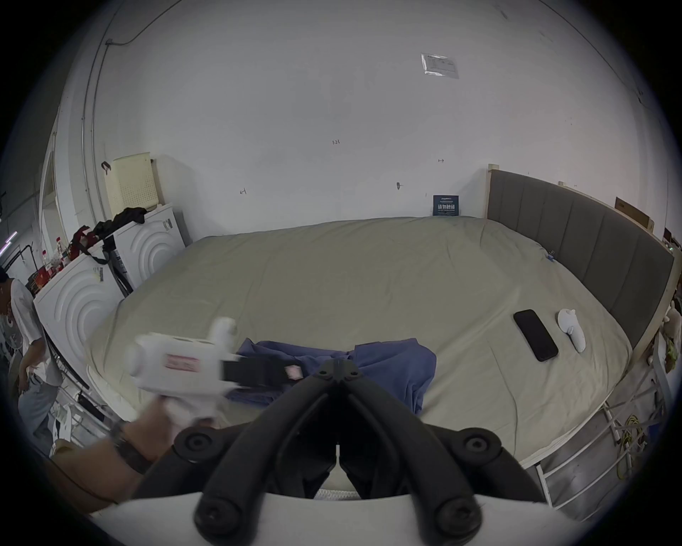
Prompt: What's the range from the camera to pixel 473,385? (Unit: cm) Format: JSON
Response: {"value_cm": 27.2}

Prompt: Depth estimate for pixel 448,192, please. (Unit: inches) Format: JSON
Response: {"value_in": 42.4}

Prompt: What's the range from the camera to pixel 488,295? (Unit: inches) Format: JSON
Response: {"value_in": 17.8}

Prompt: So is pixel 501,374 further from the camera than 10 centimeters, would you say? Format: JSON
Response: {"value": true}

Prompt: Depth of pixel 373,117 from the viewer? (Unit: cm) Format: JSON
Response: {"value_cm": 89.9}

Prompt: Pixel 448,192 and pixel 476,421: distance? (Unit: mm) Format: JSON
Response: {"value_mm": 1221}

